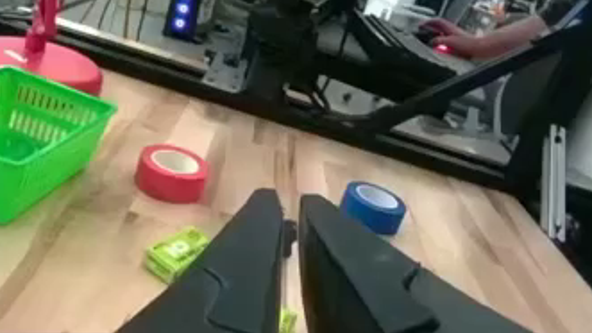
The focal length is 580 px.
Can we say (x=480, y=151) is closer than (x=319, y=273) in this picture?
No

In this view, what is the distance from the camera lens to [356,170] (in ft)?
2.40

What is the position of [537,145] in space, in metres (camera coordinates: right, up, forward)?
(0.325, 0.030, 0.822)

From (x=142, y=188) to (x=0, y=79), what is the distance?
0.16 meters

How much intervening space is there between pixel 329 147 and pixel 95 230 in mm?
397

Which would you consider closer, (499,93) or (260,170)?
(260,170)

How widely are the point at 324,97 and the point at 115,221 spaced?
46.1cm

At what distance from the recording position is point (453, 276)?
0.57 meters

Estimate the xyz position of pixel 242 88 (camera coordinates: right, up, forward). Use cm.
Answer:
(-7.4, 10.7, 78.2)

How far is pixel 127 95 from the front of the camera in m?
0.70

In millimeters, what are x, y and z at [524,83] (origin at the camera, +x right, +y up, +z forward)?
(328, 122, 864)

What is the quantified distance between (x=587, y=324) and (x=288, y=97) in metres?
0.45

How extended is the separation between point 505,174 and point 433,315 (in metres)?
0.83

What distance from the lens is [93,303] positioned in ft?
1.21

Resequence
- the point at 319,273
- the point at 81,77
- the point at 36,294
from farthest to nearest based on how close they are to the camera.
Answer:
the point at 81,77 > the point at 36,294 > the point at 319,273

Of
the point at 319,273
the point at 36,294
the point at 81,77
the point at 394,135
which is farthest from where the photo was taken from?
the point at 394,135

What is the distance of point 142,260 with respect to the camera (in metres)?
0.42

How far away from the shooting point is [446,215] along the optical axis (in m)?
0.70

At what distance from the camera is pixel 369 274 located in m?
0.07

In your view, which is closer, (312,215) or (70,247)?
(312,215)

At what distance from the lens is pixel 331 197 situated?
0.64m

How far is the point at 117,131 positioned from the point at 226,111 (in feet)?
0.62

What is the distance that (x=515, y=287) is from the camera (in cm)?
59.7
